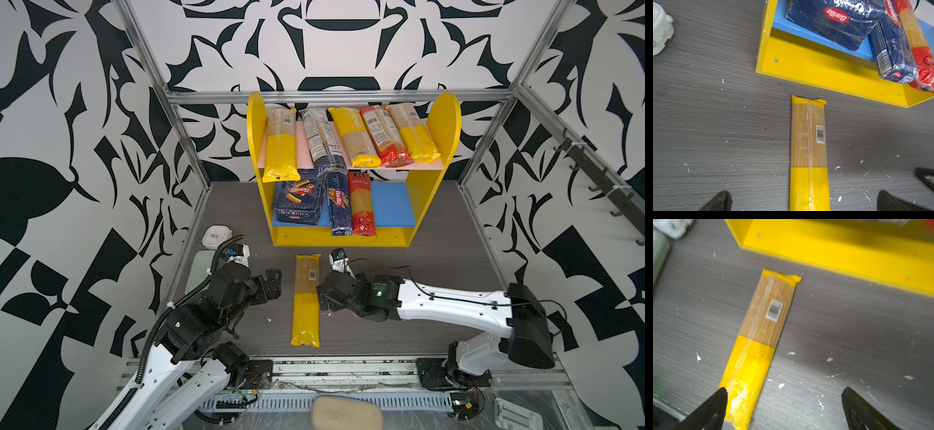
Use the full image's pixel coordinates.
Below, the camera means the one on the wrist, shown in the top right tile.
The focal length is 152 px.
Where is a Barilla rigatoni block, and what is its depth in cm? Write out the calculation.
Location: (832, 14)
Edges: (786, 17), (882, 17)
Apparent span = 882 - 786 = 96 px
Real span ≈ 14.2 cm
Depth = focal length * real span / apparent span = 152 * 14.2 / 96 = 22.5 cm
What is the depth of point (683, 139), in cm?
26.1
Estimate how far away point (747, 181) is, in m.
0.278
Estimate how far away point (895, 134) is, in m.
0.462
